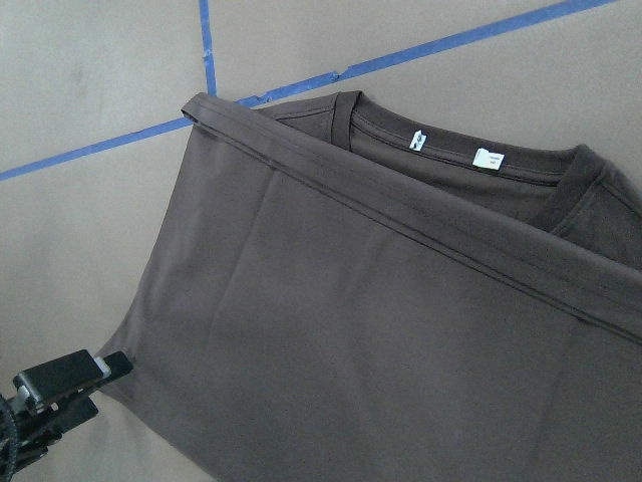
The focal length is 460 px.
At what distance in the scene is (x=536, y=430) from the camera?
313mm

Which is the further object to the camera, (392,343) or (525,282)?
(392,343)

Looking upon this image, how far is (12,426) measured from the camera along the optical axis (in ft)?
1.09

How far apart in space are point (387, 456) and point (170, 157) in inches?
13.09

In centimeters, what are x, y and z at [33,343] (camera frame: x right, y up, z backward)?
(-32.4, -11.7, -52.0)

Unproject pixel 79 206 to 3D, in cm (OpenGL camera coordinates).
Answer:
(-26.3, 3.6, -50.3)

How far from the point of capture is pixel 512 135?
1.089ft

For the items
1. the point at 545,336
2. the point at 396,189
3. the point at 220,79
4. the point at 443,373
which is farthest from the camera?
the point at 220,79

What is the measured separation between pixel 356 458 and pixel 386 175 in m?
0.22

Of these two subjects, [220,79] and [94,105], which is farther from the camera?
[94,105]

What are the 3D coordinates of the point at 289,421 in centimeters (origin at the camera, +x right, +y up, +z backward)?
(-2.7, -15.0, -38.3)

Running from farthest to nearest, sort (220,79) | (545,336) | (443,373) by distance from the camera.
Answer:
(220,79) > (443,373) > (545,336)

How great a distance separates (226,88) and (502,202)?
267 mm

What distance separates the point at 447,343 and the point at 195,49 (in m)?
0.36

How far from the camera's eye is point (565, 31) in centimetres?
32.2

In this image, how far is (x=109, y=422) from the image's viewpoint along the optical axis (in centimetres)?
46.5

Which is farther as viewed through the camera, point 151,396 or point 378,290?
point 151,396

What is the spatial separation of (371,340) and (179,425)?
0.666 ft

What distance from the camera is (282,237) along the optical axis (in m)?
0.40

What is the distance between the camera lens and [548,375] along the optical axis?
31.3 centimetres

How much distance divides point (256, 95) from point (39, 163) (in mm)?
293

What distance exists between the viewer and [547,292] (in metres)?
0.32

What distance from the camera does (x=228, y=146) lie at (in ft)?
1.40
